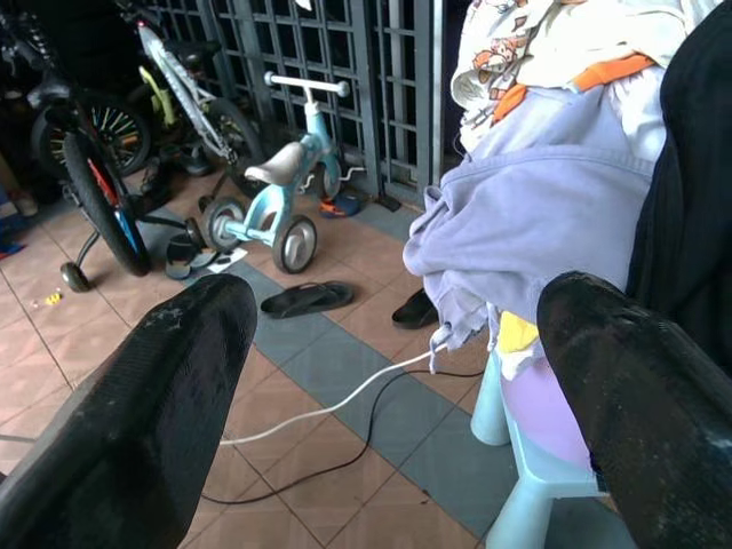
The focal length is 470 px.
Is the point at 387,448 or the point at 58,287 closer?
the point at 387,448

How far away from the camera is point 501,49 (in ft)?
1.388

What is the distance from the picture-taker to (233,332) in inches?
3.47

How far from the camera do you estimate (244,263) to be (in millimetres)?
1297

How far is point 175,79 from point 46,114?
45.2 centimetres

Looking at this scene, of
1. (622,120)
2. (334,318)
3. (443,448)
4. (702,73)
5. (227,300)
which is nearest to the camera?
(227,300)

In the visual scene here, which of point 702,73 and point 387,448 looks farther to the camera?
point 387,448

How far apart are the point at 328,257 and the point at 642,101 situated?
0.981 metres

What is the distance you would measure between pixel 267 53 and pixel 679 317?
4.908ft

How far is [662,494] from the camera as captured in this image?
0.065m

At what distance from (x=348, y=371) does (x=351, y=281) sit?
264 mm

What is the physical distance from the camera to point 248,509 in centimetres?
85.5

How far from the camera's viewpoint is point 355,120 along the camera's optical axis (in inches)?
54.26

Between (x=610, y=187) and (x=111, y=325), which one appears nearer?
(x=610, y=187)

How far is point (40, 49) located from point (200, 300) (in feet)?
5.094

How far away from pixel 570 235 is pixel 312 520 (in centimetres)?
73.3

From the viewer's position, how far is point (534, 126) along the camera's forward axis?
417 mm

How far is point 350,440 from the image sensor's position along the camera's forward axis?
924 mm

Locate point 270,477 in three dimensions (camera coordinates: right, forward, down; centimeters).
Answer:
(-19.1, 88.9, 39.4)

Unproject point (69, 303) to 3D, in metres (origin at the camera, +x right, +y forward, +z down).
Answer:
(-0.800, 1.233, 0.087)

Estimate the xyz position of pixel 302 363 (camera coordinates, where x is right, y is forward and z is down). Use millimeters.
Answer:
(-152, 1042, 205)

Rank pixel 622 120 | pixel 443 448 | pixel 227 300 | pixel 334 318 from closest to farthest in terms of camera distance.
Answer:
pixel 227 300
pixel 622 120
pixel 443 448
pixel 334 318

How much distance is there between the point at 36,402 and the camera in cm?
102.0
